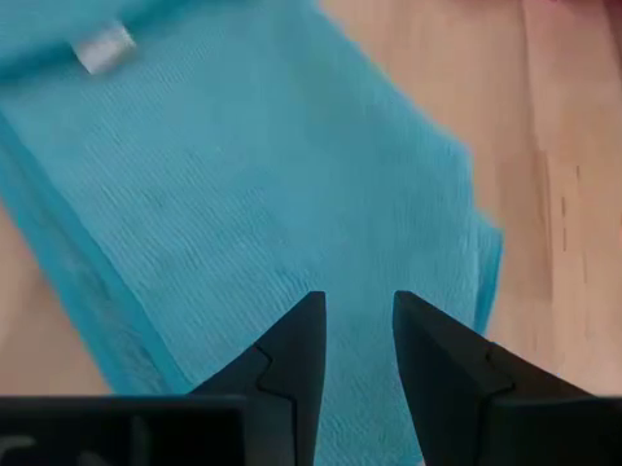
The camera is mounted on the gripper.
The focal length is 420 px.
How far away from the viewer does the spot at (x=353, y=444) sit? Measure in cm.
12.9 centimetres
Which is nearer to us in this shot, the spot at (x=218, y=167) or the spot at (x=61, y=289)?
the spot at (x=61, y=289)
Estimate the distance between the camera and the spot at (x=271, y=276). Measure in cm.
14.8 centimetres
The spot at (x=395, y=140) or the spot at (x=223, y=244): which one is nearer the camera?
the spot at (x=223, y=244)
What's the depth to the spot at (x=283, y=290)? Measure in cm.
14.7 centimetres
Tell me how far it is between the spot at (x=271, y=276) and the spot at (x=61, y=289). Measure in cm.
6.8 centimetres
